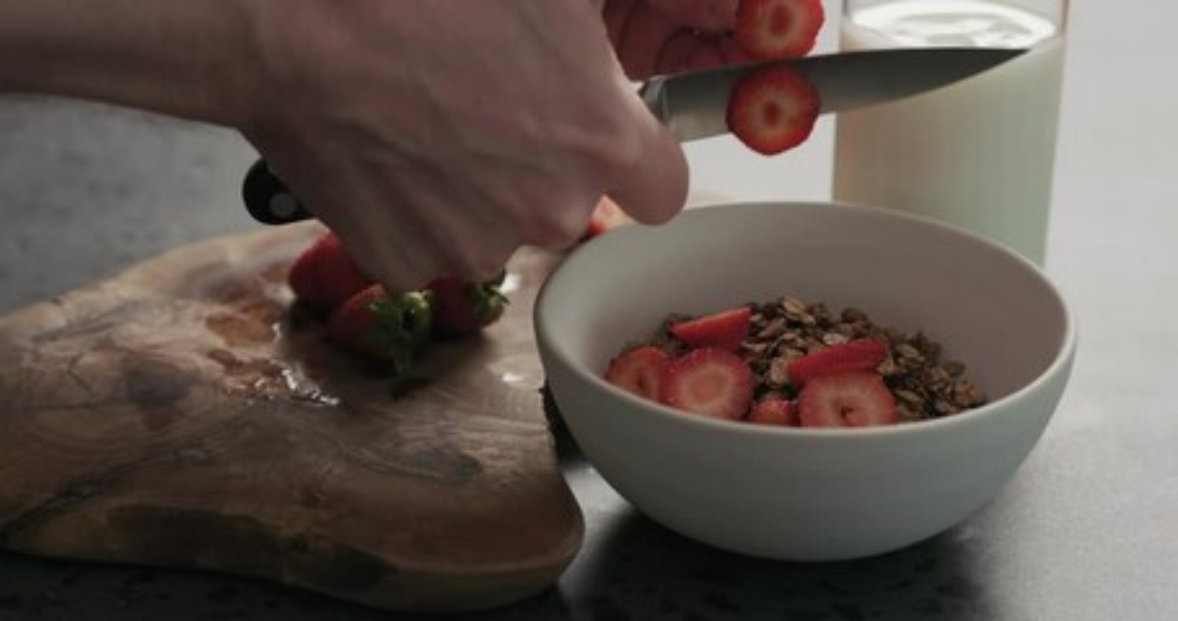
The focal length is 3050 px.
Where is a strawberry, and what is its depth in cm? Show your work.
Pixel: (381, 327)
Endpoints: (327, 322), (431, 327)
Span in the image = √((431 − 327)² + (327 − 322)²) = 104 px
Physical span ≈ 3.2 cm
Depth = focal length × physical span ÷ span in the image = 3050 × 3.2 ÷ 104 = 93.8 cm
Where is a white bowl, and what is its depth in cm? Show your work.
Pixel: (806, 461)
Endpoints: (542, 358), (1065, 384)
Span in the image = √((1065 − 542)² + (384 − 358)²) = 524 px
Physical span ≈ 14.8 cm
Depth = focal length × physical span ÷ span in the image = 3050 × 14.8 ÷ 524 = 86.1 cm
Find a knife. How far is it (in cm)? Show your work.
Pixel: (715, 86)
Endpoints: (242, 195), (1011, 55)
Span in the image = √((1011 − 242)² + (195 − 55)²) = 782 px
Physical span ≈ 23.5 cm
Depth = focal length × physical span ÷ span in the image = 3050 × 23.5 ÷ 782 = 91.7 cm
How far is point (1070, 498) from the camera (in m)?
0.90
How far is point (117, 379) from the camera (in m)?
0.93
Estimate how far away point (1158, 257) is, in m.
1.04
